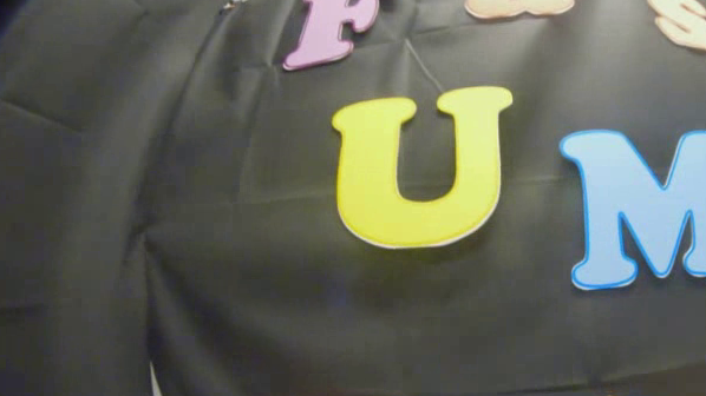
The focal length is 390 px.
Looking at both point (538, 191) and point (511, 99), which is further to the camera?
point (511, 99)

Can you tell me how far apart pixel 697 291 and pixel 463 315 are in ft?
1.378

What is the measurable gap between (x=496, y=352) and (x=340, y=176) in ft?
1.520

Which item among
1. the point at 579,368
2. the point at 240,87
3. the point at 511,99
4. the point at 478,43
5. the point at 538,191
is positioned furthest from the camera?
the point at 240,87

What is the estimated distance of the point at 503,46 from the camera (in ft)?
2.357

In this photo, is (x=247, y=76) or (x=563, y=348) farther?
(x=247, y=76)

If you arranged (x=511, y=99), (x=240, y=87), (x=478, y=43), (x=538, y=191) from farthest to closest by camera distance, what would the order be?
(x=240, y=87), (x=478, y=43), (x=511, y=99), (x=538, y=191)

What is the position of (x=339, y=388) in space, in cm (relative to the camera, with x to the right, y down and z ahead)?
(-5.3, 38.8, 62.3)

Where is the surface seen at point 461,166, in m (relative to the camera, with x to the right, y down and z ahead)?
(0.189, -0.065, 0.649)

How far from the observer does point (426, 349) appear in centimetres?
58.3

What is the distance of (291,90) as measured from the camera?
89.1 cm

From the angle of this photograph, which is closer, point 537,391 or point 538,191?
point 537,391

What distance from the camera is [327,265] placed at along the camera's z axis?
27.23 inches

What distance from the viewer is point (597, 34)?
644 millimetres

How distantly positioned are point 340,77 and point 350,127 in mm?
174

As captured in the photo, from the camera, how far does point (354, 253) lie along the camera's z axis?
2.226 feet

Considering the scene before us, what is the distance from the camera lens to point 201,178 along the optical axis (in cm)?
87.0

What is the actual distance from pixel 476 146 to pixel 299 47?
613 mm

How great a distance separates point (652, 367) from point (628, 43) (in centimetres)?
77.8

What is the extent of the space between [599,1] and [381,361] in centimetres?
103.4

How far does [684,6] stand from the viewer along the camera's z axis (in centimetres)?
57.7

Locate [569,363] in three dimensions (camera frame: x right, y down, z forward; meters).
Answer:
(0.332, 0.308, 0.478)

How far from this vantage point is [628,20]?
626mm
